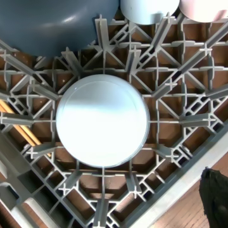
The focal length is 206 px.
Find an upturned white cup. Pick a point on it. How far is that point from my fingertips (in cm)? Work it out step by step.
Where the fingertips would meet: pixel (93, 188), depth ≈ 9.5 cm
Upturned white cup: pixel (103, 120), depth ≈ 21.9 cm
Forward = object depth − fingertip depth = 21.9 − 9.5 = 12.4 cm
Right of the fingertips ≈ 0.9 cm
Down from the fingertips ≈ -2.7 cm
Straight-line distance = √(forward² + right² + down²) = √(12.4² + 0.9² + (-2.7)²) = 12.7 cm
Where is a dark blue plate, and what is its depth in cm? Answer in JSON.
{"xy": [45, 25], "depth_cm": 22.9}
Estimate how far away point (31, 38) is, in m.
0.241
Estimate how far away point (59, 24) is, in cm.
23.0
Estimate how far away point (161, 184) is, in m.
0.289
